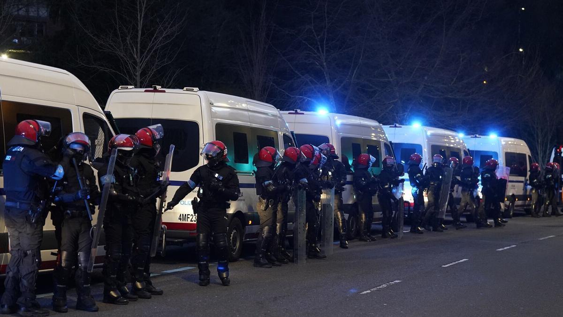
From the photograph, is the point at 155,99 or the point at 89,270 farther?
the point at 155,99

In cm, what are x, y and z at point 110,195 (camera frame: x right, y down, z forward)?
(-179, 39, 771)

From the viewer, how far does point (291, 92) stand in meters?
29.5

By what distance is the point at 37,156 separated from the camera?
23.0 ft

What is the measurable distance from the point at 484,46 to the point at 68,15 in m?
19.6

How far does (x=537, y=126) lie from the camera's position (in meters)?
46.5

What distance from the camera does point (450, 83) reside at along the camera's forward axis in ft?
98.3

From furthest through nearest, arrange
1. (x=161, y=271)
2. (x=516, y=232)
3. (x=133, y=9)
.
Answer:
(x=133, y=9) > (x=516, y=232) > (x=161, y=271)

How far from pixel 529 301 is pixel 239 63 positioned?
860 inches

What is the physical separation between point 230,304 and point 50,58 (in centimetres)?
2052

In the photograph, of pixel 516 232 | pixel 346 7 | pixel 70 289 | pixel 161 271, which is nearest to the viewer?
pixel 70 289

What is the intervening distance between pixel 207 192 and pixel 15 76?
102 inches

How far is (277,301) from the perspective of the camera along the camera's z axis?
823 cm

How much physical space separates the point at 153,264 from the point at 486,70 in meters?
26.2

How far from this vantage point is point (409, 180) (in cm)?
1748

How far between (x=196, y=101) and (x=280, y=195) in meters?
1.91

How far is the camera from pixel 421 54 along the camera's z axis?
29.5m

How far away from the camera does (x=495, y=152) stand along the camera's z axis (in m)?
23.7

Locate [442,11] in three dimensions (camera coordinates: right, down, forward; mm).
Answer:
(6666, -6093, 30516)

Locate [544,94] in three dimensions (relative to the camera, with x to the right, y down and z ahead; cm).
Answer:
(1586, -387, 4441)

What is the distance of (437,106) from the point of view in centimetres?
3294

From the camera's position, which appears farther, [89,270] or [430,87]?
[430,87]

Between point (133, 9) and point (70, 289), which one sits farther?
point (133, 9)
